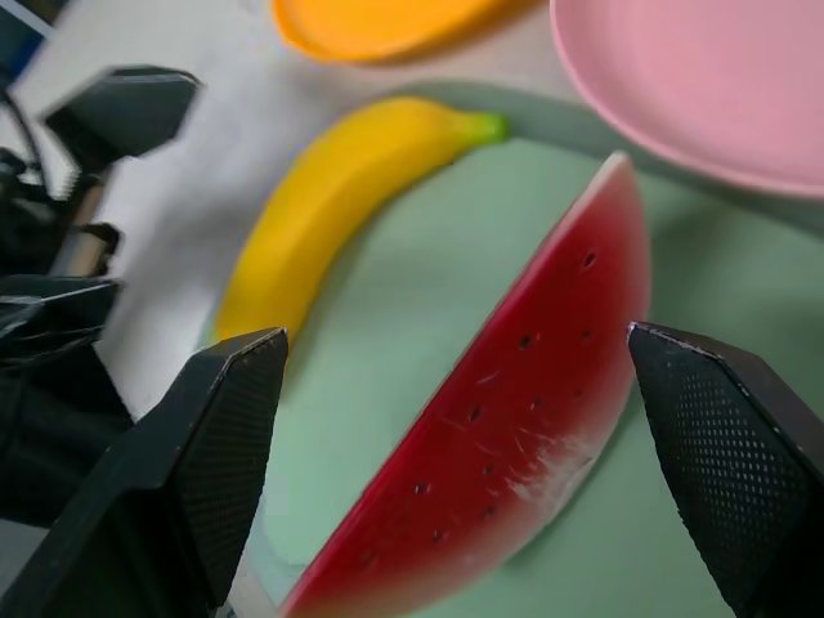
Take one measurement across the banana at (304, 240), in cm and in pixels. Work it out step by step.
Actual size ≈ 13.2 cm
Endpoints: (216, 326), (442, 107)
Apparent size = √((442 - 216)² + (326 - 107)²) = 315 px
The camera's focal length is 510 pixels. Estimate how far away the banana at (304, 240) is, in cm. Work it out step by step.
Depth = focal length · actual size / apparent size = 510 · 13.2 / 315 = 21.4 cm
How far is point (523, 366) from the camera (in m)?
0.105
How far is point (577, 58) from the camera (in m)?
0.172
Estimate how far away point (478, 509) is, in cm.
11.4
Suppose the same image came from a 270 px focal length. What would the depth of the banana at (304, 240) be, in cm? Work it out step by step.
Depth = focal length · actual size / apparent size = 270 · 13.2 / 315 = 11.3 cm
